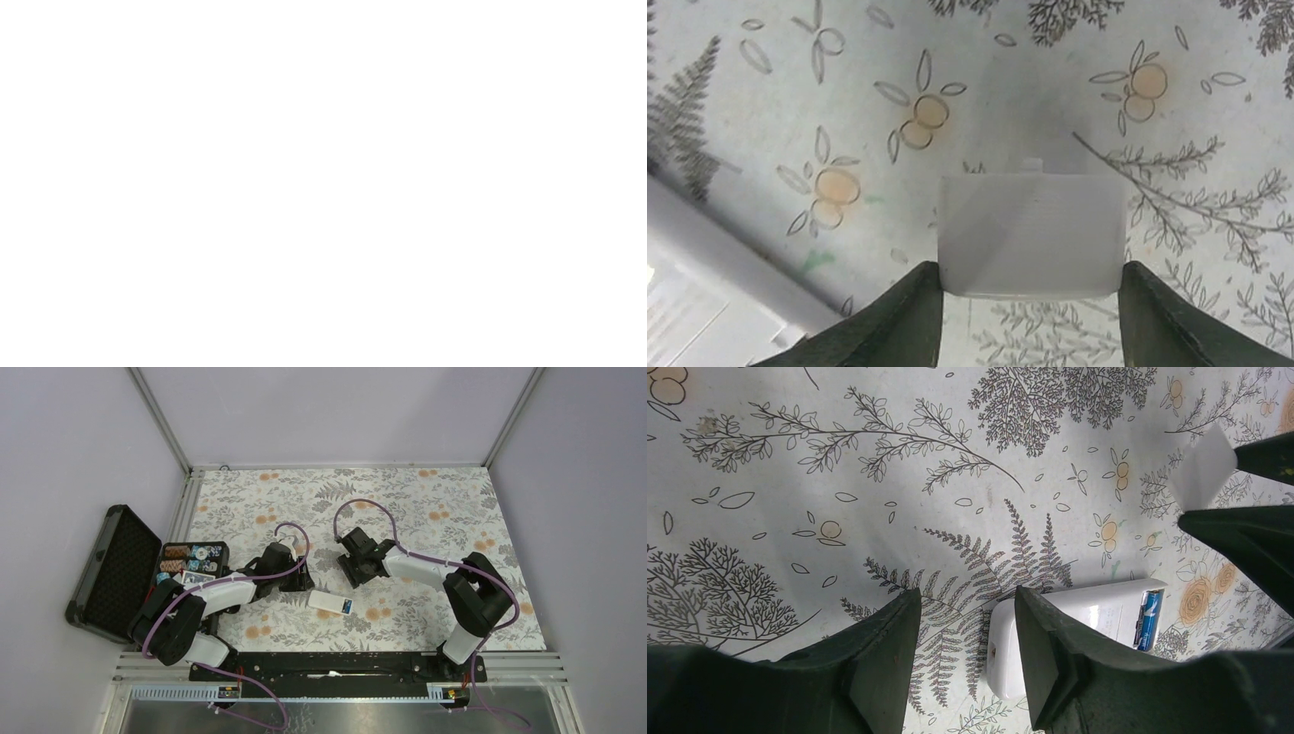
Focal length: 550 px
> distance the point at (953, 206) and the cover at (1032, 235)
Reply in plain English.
About 2.1 centimetres apart.
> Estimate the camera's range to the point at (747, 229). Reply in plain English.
The depth is 17.4 centimetres.
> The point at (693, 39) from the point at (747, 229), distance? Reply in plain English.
5.6 centimetres
